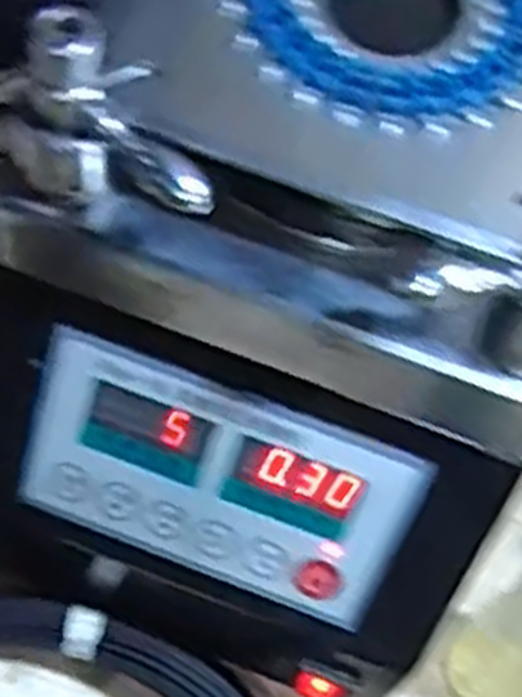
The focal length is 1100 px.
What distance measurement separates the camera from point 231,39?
15.43 inches

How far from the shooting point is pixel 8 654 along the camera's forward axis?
0.518 m

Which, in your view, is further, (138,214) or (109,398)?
(109,398)

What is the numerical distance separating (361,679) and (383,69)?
259 mm

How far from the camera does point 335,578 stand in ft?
1.489

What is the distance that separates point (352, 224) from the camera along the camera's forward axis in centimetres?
38.4

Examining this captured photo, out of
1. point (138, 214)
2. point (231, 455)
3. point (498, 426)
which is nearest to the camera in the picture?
point (138, 214)

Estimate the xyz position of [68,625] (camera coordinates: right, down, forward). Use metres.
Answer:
(-0.090, 0.131, 0.505)

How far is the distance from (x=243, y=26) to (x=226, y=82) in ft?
0.074

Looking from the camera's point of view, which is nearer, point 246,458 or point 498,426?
point 246,458

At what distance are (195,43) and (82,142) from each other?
5.4cm

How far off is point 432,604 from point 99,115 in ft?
0.756

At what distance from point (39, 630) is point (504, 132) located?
307 millimetres

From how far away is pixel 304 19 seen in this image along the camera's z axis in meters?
0.399

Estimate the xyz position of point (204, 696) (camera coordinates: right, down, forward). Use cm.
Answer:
(-2.5, 16.4, 50.5)

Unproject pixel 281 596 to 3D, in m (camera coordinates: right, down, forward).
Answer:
(0.009, 0.103, 0.455)

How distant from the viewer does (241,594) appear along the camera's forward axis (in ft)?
1.516

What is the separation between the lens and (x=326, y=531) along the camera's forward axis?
1.459ft

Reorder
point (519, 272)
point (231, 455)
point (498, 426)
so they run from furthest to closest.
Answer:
point (498, 426)
point (231, 455)
point (519, 272)

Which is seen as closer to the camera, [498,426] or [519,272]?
[519,272]

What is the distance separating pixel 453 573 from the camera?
1.446ft

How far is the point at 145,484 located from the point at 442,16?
0.670 ft

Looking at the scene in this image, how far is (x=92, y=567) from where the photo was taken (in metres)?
0.522
